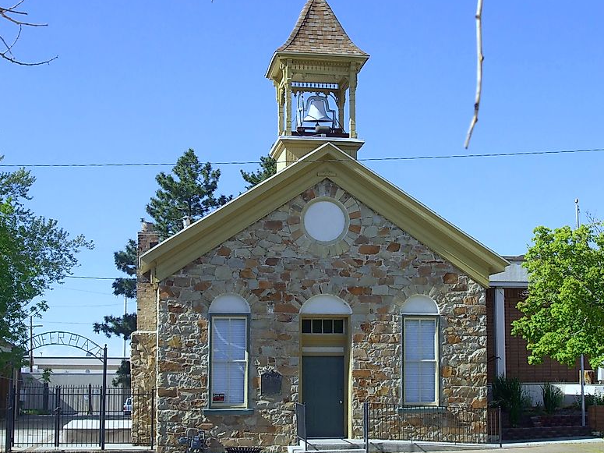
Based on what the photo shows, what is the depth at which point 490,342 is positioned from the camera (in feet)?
94.3

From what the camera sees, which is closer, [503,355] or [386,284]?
[386,284]

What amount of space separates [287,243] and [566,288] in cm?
664

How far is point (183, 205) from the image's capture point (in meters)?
50.0

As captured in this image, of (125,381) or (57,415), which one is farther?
(125,381)

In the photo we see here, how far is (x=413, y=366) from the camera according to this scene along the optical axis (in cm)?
2312

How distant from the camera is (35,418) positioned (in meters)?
40.0

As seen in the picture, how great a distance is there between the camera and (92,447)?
74.8 ft

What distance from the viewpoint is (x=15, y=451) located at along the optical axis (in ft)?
71.7

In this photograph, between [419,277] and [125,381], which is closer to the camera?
[419,277]

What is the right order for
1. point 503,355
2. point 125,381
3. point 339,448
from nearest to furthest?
point 339,448
point 503,355
point 125,381

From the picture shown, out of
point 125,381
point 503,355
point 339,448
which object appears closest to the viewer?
point 339,448

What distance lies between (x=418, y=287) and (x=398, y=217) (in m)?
1.80

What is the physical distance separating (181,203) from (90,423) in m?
23.9

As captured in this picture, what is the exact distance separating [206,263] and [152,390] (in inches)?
144

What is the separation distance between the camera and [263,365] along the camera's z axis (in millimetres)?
22412

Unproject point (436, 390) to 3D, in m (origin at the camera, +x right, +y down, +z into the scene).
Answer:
(3.31, 4.04, 23.09)

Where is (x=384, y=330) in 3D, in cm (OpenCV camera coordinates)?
(203, 257, 2300)

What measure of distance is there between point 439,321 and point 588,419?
18.1 feet

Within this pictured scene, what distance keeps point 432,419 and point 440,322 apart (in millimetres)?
2396

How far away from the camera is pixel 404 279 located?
23.3 m

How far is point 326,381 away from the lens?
2304cm

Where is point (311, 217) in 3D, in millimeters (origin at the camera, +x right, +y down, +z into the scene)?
(230, -211, 23015)
